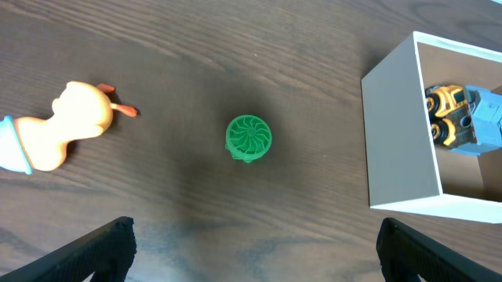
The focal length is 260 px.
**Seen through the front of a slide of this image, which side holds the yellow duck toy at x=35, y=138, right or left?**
left

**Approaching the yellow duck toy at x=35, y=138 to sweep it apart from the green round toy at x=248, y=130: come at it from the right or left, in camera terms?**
right

